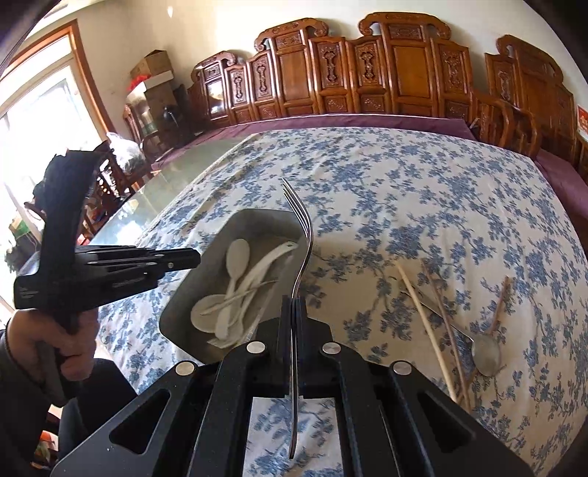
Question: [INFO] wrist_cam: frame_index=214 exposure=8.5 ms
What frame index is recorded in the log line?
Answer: The recorded frame index is 214.

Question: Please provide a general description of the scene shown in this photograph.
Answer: The photograph shows an indoor room in which a table is covered by a patterned cloth and holds several eating utensils, some of them in a container. Carved wooden seating stands behind the table, and a bright window is visible on the left. A hand holds a black device at the left edge, and the dark jaws of a gripper extend in from the bottom.

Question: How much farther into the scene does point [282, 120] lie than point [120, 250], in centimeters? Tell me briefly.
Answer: I'd say 108.5 centimeters.

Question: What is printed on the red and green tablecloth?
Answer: The tablecloth is not red and green; it is white with a blue floral print.

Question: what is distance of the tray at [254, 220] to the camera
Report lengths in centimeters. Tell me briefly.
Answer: Roughly 33.0 centimeters.

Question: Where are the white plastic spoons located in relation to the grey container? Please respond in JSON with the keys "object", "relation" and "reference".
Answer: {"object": "white plastic spoons", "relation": "in", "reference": "grey container"}

